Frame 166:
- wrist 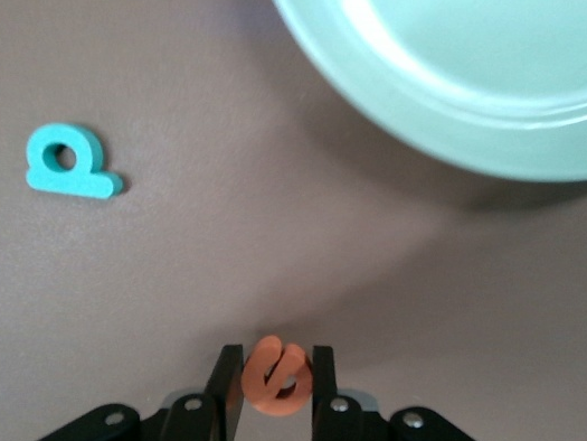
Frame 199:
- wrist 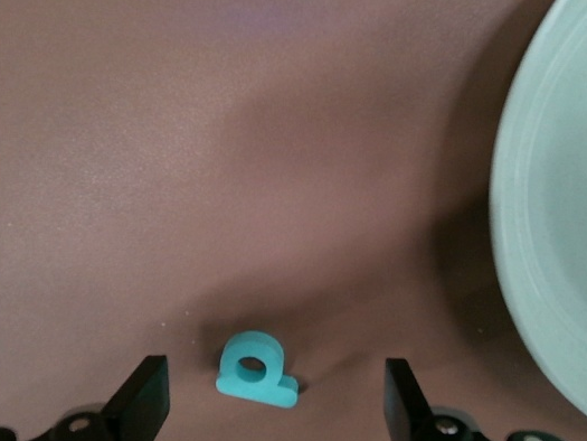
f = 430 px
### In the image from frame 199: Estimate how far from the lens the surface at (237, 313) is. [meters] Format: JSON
{"answer_m": 0.167}

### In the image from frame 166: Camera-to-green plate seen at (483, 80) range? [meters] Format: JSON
{"answer_m": 0.147}

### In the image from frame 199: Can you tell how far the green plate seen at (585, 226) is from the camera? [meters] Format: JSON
{"answer_m": 0.149}

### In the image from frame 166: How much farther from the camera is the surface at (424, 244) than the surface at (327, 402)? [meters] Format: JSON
{"answer_m": 0.043}

